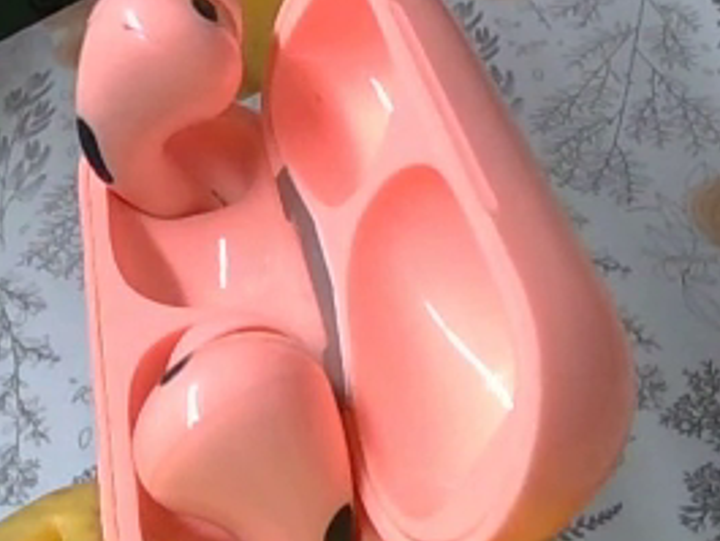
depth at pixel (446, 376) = 7.8 cm
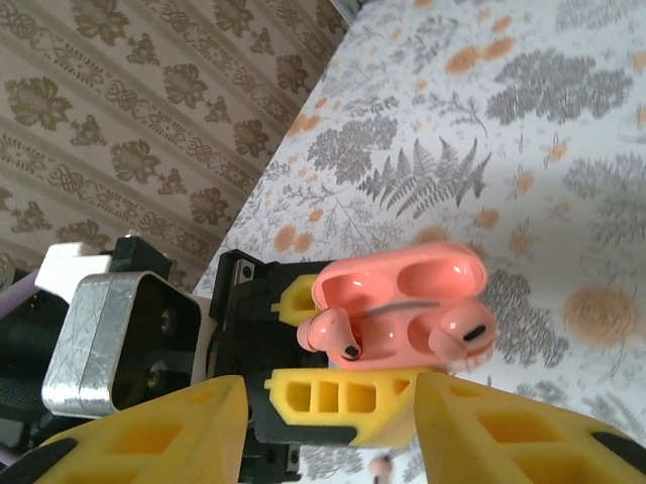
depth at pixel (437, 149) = 42.0 cm
